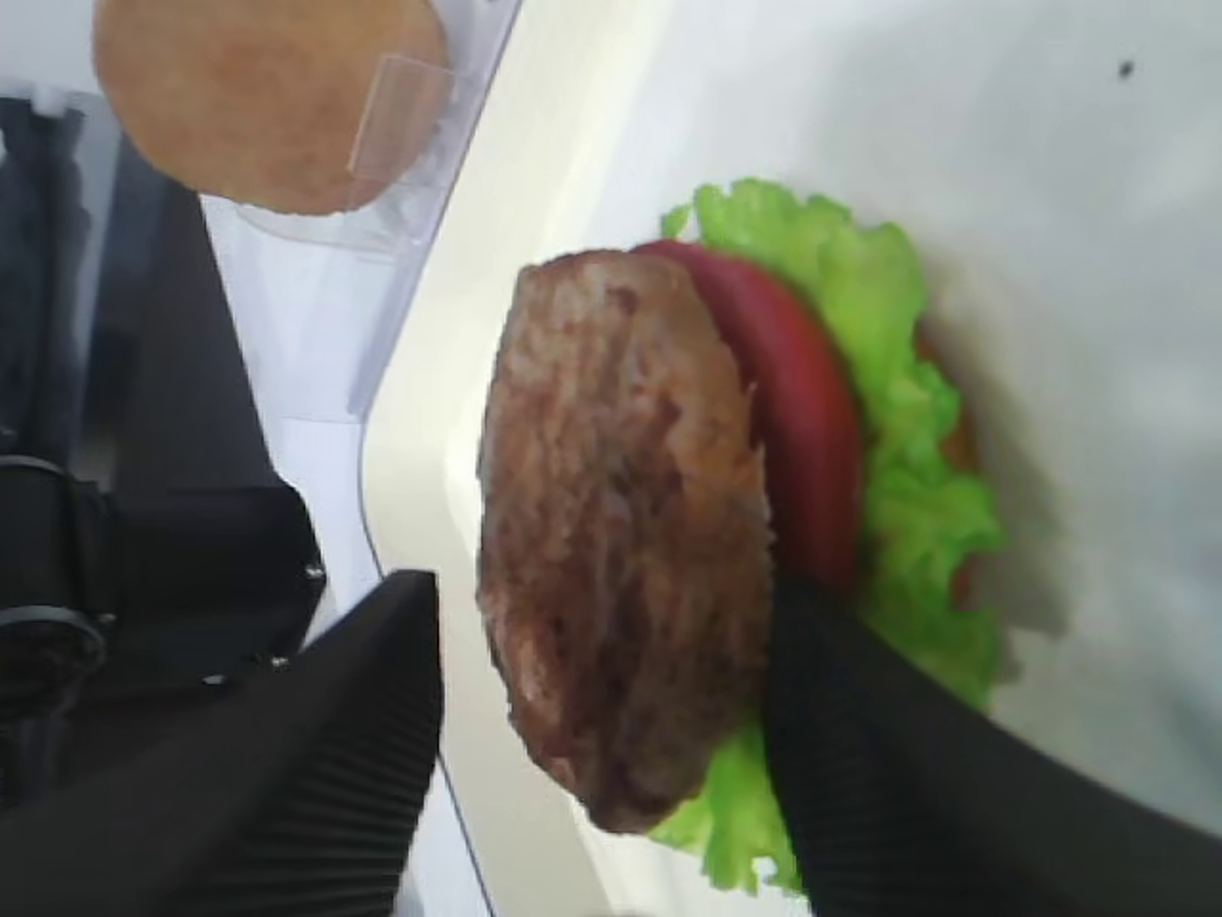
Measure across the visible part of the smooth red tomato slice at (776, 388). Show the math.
Actual size: about 5.2 cm
Opposite edges: (713, 251), (856, 560)
Apparent size = sqrt((856 - 713)^2 + (560 - 251)^2) = 340 px
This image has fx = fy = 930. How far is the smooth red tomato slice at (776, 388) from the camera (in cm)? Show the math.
Distance = focal length * actual size / apparent size = 930 * 5.2 / 340 = 14.2 cm
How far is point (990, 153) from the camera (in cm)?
14.2
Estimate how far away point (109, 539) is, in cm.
40.7
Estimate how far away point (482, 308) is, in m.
0.261
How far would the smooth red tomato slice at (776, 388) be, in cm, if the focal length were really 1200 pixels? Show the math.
Distance = focal length * actual size / apparent size = 1200 * 5.2 / 340 = 18.4 cm
